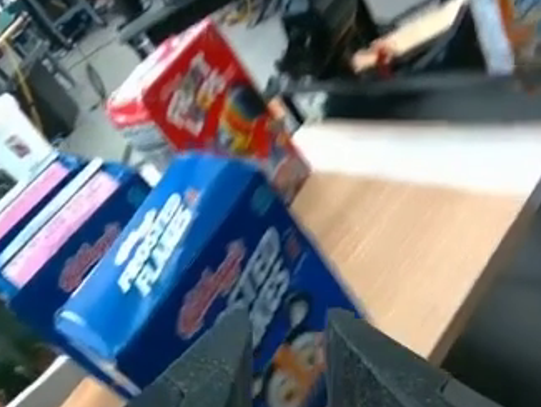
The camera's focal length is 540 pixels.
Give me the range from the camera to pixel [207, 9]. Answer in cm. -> About 103.5 cm from the camera.
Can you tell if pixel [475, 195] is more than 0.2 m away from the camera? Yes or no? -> yes
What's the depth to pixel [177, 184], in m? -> I'd say 0.164 m.
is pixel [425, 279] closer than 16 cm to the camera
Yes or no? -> no
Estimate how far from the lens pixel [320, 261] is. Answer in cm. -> Roughly 17.9 cm from the viewpoint.
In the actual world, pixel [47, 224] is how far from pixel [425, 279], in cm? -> Somewhere around 16.9 cm.
